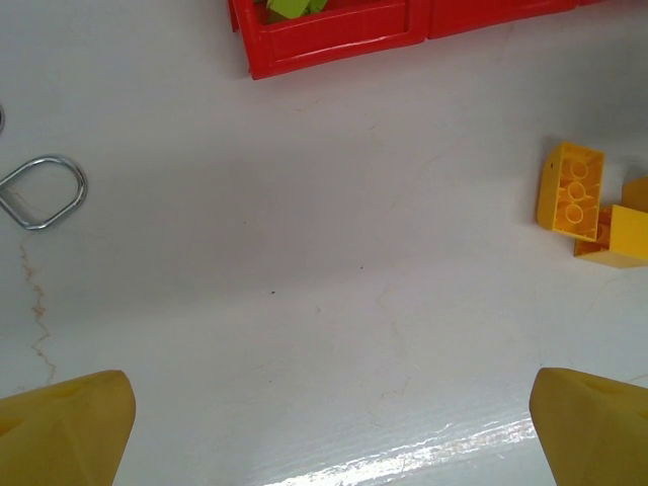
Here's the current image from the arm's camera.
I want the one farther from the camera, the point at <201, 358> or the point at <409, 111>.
the point at <409, 111>
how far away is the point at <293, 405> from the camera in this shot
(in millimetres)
Close to 241 mm.
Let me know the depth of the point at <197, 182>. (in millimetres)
257 mm, roughly.
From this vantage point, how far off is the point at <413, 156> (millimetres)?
It's 278 mm away.
